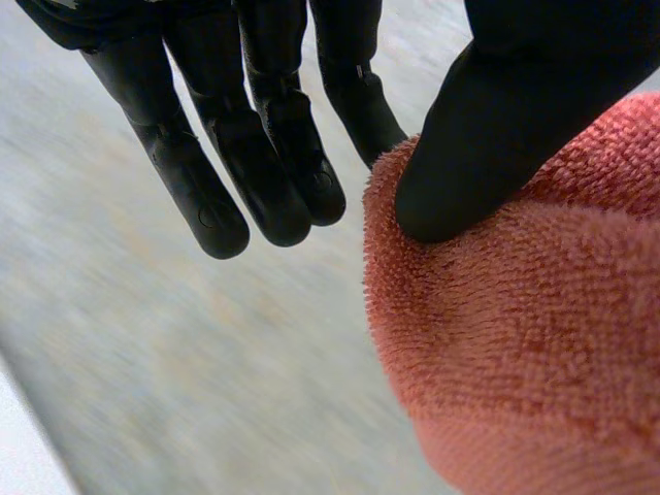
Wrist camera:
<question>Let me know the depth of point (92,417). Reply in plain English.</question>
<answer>The range from the camera to point (92,417) is 516 millimetres.</answer>
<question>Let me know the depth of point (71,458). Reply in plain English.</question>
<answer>The range from the camera to point (71,458) is 504 millimetres.</answer>
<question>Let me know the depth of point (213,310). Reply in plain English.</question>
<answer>The range from the camera to point (213,310) is 553 millimetres.</answer>
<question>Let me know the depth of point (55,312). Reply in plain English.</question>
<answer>The range from the camera to point (55,312) is 540 millimetres.</answer>
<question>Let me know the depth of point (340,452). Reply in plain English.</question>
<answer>The range from the camera to point (340,452) is 522 millimetres.</answer>
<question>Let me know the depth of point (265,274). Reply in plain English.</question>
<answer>The range from the camera to point (265,274) is 567 millimetres.</answer>
